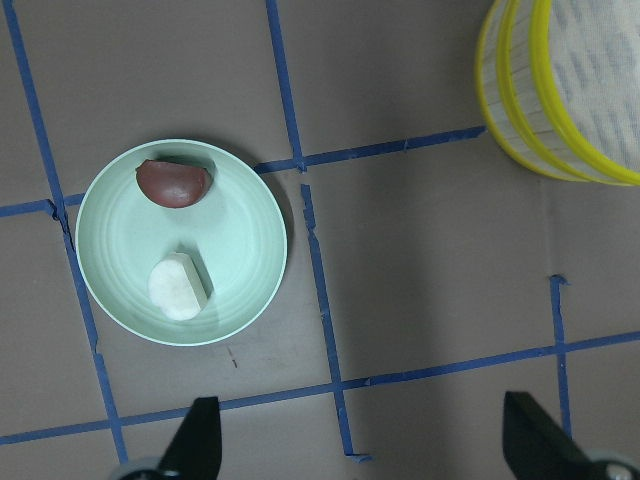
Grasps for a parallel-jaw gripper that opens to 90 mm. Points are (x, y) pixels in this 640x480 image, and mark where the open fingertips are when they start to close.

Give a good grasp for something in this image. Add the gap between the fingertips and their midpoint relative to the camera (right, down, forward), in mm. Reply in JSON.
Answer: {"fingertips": [[171, 214], [223, 139]], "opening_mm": 87, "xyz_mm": [-119, -61, 441]}

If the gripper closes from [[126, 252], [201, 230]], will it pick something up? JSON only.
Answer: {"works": false, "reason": "slips"}

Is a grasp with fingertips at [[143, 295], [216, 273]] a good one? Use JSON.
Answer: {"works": true}

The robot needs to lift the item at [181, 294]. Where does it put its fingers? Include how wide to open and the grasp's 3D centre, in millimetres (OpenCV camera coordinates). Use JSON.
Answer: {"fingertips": [[172, 321], [195, 243]], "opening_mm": 84, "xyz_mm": [-137, 40, 457]}

